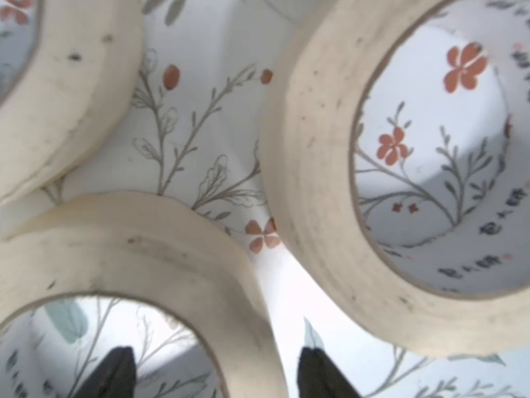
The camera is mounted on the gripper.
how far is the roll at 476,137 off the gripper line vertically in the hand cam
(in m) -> 0.048m up
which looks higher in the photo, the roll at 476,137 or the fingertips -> The roll at 476,137
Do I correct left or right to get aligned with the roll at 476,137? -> Right
